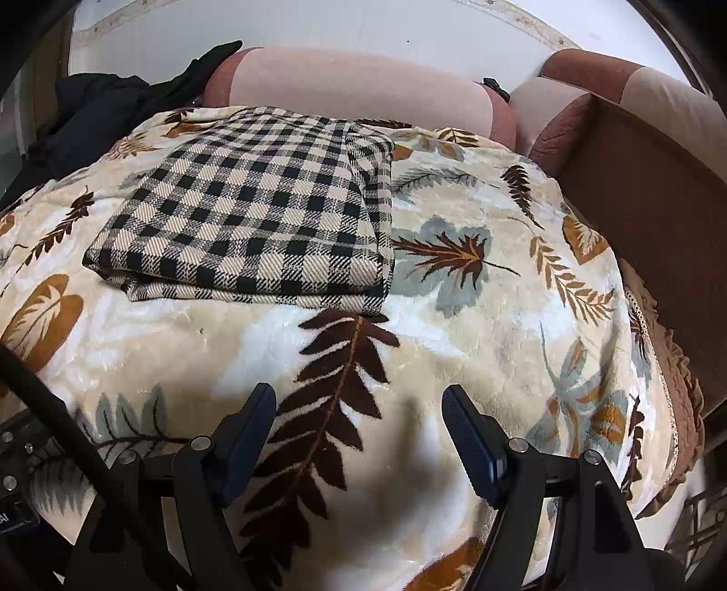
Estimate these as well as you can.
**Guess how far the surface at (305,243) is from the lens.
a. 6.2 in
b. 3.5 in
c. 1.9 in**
a.

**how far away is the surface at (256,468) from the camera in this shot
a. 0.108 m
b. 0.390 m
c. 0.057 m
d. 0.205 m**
a.

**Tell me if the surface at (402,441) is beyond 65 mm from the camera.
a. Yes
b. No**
a.

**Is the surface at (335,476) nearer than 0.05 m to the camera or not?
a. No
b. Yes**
a.

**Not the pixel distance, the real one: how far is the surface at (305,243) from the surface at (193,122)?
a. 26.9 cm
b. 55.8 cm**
b.

